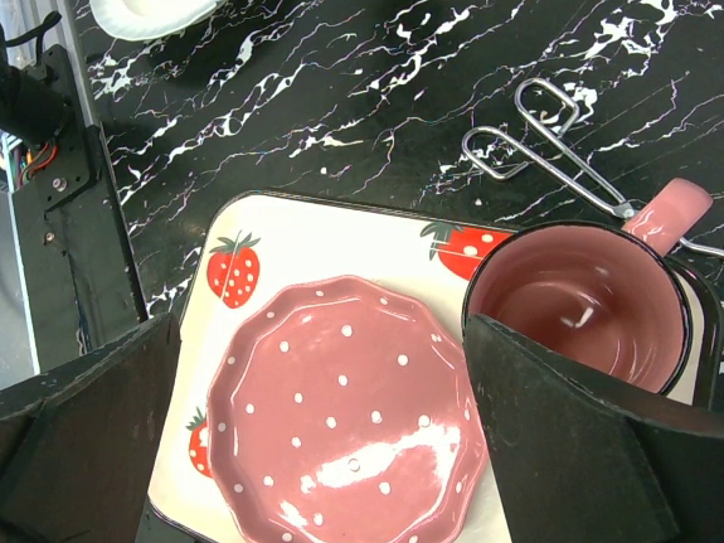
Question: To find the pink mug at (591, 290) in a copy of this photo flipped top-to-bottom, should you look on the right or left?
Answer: Right.

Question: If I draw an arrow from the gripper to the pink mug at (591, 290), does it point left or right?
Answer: Right.

